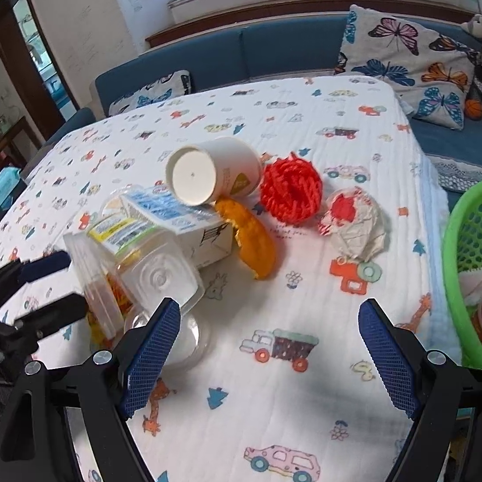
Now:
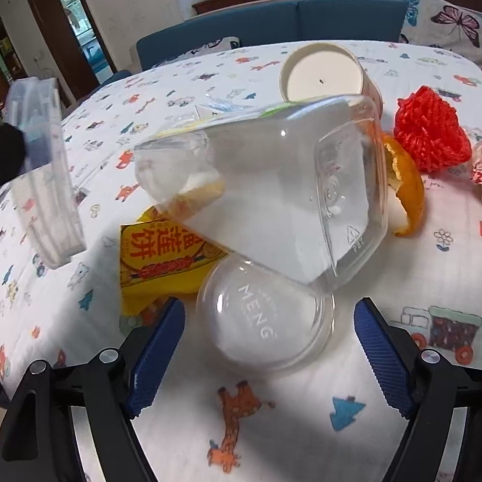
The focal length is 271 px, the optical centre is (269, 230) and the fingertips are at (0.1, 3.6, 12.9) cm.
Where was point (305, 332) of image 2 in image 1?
[192, 345]
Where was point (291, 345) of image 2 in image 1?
[184, 353]
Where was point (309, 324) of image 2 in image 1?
[194, 341]
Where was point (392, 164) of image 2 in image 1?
[235, 236]
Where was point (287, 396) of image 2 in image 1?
[183, 386]
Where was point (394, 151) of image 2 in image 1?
[238, 224]
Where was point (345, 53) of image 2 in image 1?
[205, 150]
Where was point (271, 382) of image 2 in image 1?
[174, 377]
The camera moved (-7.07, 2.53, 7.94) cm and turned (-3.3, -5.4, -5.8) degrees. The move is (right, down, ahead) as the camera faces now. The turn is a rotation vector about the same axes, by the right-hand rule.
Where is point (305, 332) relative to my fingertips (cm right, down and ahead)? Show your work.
In image 1: (192, 345)
Lens distortion: too large to triangulate
Depth ≈ 11.8 cm
Right of the camera ≈ 1.7 cm
Down from the camera ≈ 4.7 cm
Offset = (right, down, depth) - fingertips = (1.7, 4.7, 11.8) - (0.1, 3.6, 12.9) = (1.6, 1.1, -1.1) cm
Would the fingertips close on that exact spot? yes
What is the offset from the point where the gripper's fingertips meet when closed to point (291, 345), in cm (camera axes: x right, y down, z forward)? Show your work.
In image 1: (184, 353)
Lens distortion: too large to triangulate
Depth ≈ 11.6 cm
Right of the camera ≈ 1.0 cm
Down from the camera ≈ 5.3 cm
Offset = (right, down, depth) - fingertips = (1.0, 5.3, 11.6) - (0.1, 3.6, 12.9) = (0.9, 1.7, -1.3) cm
Would the fingertips close on that exact spot? maybe
